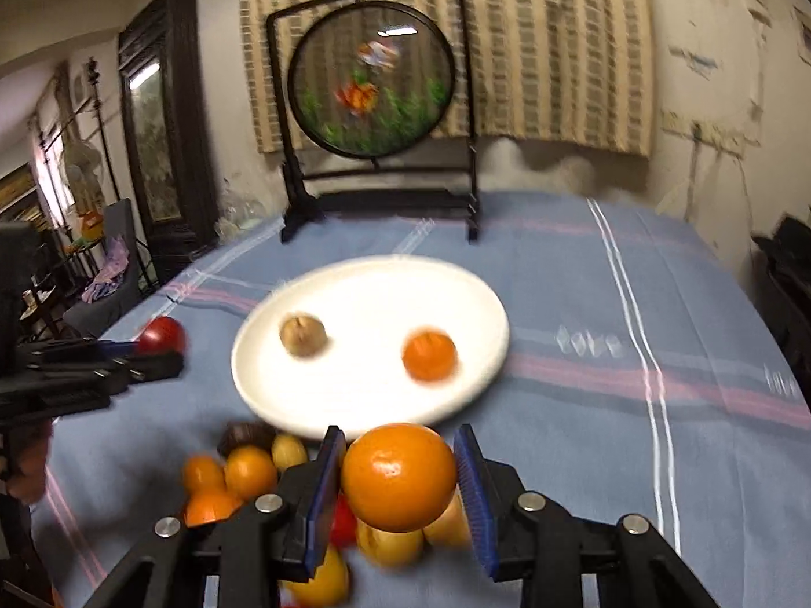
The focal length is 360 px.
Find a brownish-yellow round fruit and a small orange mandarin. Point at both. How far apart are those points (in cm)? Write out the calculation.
Brownish-yellow round fruit: at (385, 548), depth: about 16.6 cm
Small orange mandarin: at (430, 357), depth: about 27.8 cm
Offset across the image: about 10.2 cm
Depth offset = 27.8 - 16.6 = 11.2 cm
Distance = sqrt(offset across the image^2 + depth offset^2) = sqrt(10.2^2 + 11.2^2) = 15.1 cm
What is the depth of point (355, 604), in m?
0.163
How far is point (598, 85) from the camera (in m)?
0.669
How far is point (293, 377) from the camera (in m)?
0.317
